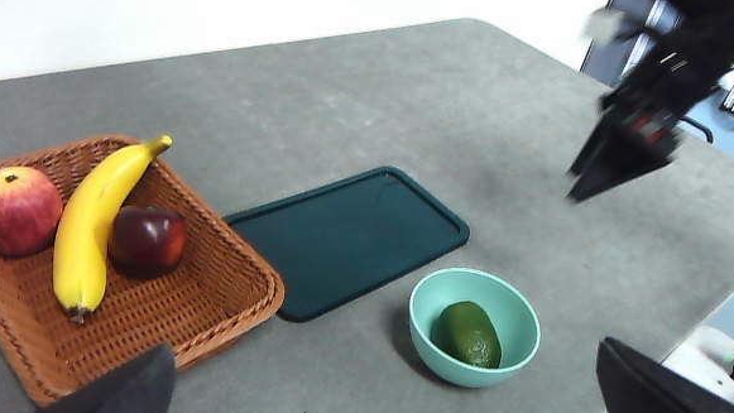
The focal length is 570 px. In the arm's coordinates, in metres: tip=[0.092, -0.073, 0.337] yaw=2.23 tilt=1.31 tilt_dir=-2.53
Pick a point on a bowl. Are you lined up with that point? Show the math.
Bowl: pixel (514, 308)
Where the gripper would land if lowered vertically: below the image
Gap right in the image ≈ 0.169 m
Gap up in the image ≈ 0.314 m
Image right, in the arm's axes = (cos(yaw), sin(yaw)) = (cos(2.23), sin(2.23)) = (-0.612, 0.790)
Image up, in the arm's axes = (-sin(yaw), cos(yaw)) = (-0.790, -0.612)
Move = gap right * image right + gap up * image up = 0.169 * (-0.612, 0.790) + 0.314 * (-0.790, -0.612) = (-0.351, -0.059) m
New position = tip + move = (0.092, -0.073) + (-0.351, -0.059) = (-0.259, -0.132) m
Distance to move = sqrt((-0.351)^2 + (-0.059)^2) = 0.356 m
Lined up (within 0.02 m)? 0.356 >= 0.02, so no
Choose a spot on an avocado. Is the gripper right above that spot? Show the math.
Avocado: pixel (468, 336)
Where the gripper would land if lowered vertically: below the image
Gap right in the image ≈ 0.117 m
Gap up in the image ≈ 0.271 m
Image right, in the arm's axes = (cos(yaw), sin(yaw)) = (cos(2.23), sin(2.23)) = (-0.612, 0.790)
Image up, in the arm's axes = (-sin(yaw), cos(yaw)) = (-0.790, -0.612)
Move = gap right * image right + gap up * image up = 0.117 * (-0.612, 0.790) + 0.271 * (-0.790, -0.612) = (-0.286, -0.073) m
New position = tip + move = (0.092, -0.073) + (-0.286, -0.073) = (-0.194, -0.146) m
Distance to move = sqrt((-0.286)^2 + (-0.073)^2) = 0.295 m
Lined up (within 0.02 m)? 0.295 >= 0.02, so no
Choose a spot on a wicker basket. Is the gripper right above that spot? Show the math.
Wicker basket: pixel (216, 296)
Where the gripper would land if lowered vertically: below the image
Gap right in the image ≈ -0.110 m
Gap up in the image ≈ 0.305 m
Image right, in the arm's axes = (cos(yaw), sin(yaw)) = (cos(2.23), sin(2.23)) = (-0.612, 0.790)
Image up, in the arm's axes = (-sin(yaw), cos(yaw)) = (-0.790, -0.612)
Move = gap right * image right + gap up * image up = -0.110 * (-0.612, 0.790) + 0.305 * (-0.790, -0.612) = (-0.174, -0.274) m
New position = tip + move = (0.092, -0.073) + (-0.174, -0.274) = (-0.082, -0.347) m
Distance to move = sqrt((-0.174)^2 + (-0.274)^2) = 0.325 m
Lined up (within 0.02 m)? 0.325 >= 0.02, so no
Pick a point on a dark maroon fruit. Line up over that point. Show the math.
Dark maroon fruit: pixel (147, 239)
Where the gripper would land if lowered vertically: below the image
Gap right in the image ≈ -0.172 m
Gap up in the image ≈ 0.315 m
Image right, in the arm's axes = (cos(yaw), sin(yaw)) = (cos(2.23), sin(2.23)) = (-0.612, 0.790)
Image up, in the arm's axes = (-sin(yaw), cos(yaw)) = (-0.790, -0.612)
Move = gap right * image right + gap up * image up = -0.172 * (-0.612, 0.790) + 0.315 * (-0.790, -0.612) = (-0.144, -0.329) m
New position = tip + move = (0.092, -0.073) + (-0.144, -0.329) = (-0.052, -0.402) m
Distance to move = sqrt((-0.144)^2 + (-0.329)^2) = 0.359 m
Already lined up (within 0.02 m)? 0.359 >= 0.02, so no
